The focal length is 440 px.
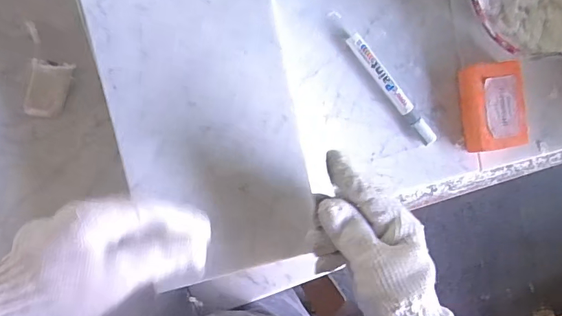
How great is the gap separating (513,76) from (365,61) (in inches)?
6.45

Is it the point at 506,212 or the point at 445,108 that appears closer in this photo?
the point at 445,108

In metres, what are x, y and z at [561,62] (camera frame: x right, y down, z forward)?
(0.320, -0.107, 0.519)

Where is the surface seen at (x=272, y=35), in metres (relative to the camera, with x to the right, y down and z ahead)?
(-0.007, -0.100, 0.379)

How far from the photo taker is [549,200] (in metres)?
1.47

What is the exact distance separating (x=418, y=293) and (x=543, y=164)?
35.5cm

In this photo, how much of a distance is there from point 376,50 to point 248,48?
0.595 ft

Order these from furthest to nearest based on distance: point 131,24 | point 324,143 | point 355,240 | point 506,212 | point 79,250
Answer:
point 506,212 > point 324,143 > point 131,24 > point 355,240 > point 79,250

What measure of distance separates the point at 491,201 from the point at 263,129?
49.21 inches

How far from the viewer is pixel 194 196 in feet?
1.21

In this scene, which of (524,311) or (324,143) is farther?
(524,311)

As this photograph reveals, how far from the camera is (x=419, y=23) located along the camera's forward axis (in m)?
0.51

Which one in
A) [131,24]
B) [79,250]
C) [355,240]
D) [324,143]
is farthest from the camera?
[324,143]

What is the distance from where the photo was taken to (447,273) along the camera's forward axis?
1365 millimetres

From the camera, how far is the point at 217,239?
14.65 inches

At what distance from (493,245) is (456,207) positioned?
8.04 inches

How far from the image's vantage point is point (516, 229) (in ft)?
4.81

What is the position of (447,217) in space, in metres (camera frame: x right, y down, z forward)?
(0.522, 0.190, 1.362)

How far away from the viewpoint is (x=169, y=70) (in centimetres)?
36.4

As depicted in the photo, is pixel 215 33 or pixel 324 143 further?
pixel 324 143

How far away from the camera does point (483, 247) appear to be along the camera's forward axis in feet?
4.60

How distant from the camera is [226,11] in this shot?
0.37 m

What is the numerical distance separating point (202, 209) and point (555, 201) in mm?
1490
